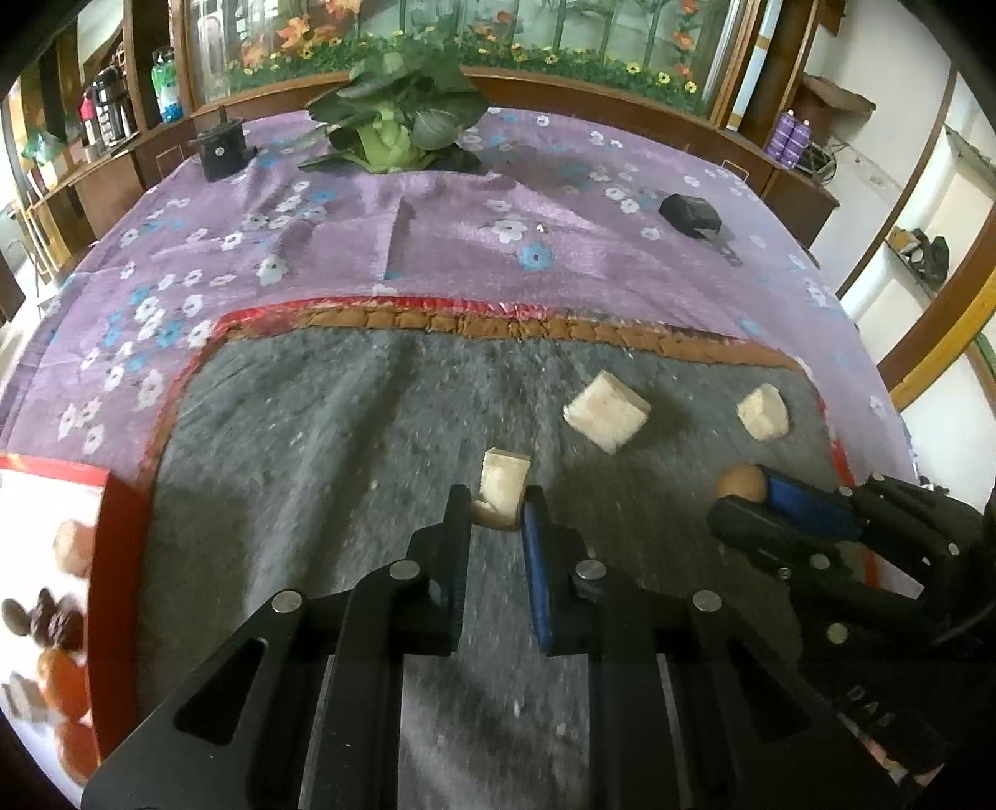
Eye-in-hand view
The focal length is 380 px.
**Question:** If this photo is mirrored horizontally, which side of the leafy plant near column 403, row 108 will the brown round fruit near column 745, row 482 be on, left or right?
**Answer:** Left

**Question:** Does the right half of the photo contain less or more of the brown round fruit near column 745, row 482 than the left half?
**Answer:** More

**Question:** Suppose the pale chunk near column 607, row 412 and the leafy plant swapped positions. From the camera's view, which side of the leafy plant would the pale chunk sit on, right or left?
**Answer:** Left

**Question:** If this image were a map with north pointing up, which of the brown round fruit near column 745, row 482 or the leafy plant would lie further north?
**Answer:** The leafy plant

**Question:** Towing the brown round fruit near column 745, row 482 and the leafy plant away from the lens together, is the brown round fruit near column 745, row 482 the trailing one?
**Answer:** Yes

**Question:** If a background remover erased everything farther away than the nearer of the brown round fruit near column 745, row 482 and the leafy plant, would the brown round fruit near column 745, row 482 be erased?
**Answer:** No

